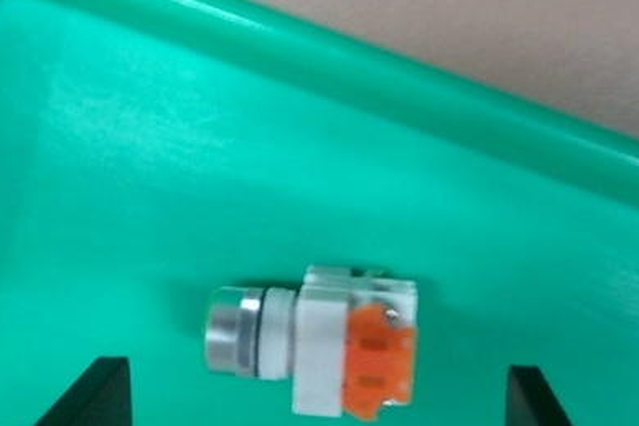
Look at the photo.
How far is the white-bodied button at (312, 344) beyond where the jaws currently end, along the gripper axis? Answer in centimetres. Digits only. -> 1.9
